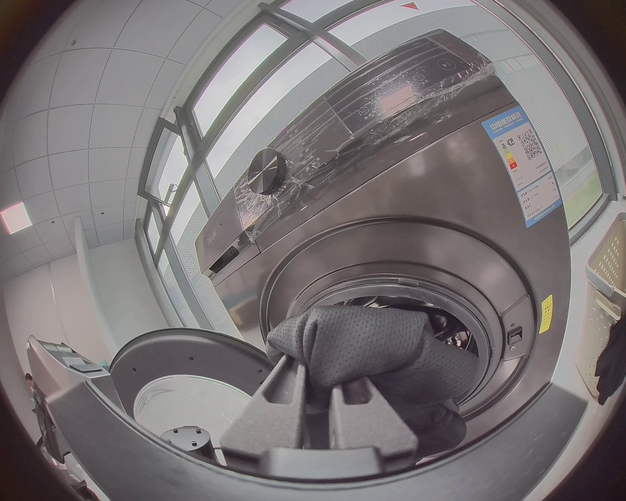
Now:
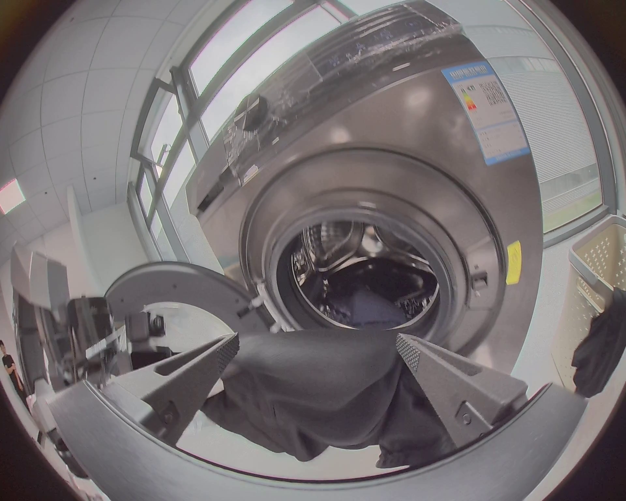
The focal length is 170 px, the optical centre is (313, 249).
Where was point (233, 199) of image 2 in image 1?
[250, 266]
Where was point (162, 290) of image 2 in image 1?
[178, 361]
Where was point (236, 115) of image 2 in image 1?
[250, 173]
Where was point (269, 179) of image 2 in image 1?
[293, 251]
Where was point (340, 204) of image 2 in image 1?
[378, 280]
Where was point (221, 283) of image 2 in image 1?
[242, 353]
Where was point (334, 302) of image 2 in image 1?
hidden
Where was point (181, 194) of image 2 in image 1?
[187, 232]
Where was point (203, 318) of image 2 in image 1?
[225, 389]
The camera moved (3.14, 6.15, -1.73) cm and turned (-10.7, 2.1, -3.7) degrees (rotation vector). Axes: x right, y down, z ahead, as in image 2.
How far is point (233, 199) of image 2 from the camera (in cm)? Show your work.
Same point in image 1: (250, 266)
Lens distortion: too large to triangulate
Estimated depth ≈ 28.1 cm
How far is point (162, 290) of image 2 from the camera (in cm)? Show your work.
Same point in image 1: (178, 361)
Lens distortion: too large to triangulate
Estimated depth ≈ 25.4 cm
